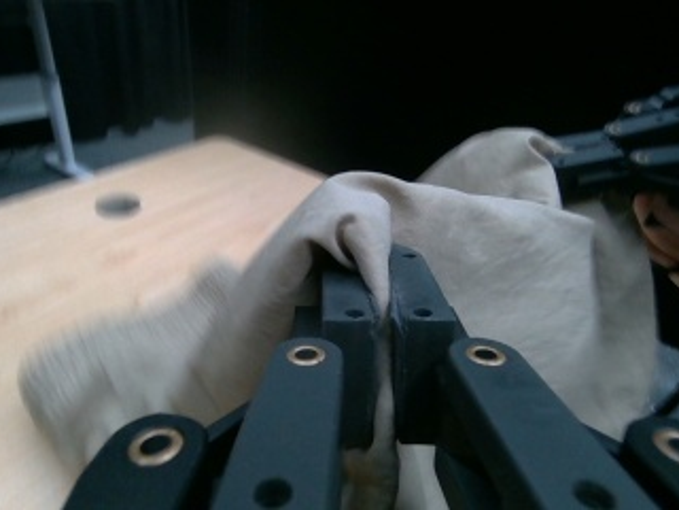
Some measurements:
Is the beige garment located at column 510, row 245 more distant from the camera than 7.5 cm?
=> Yes
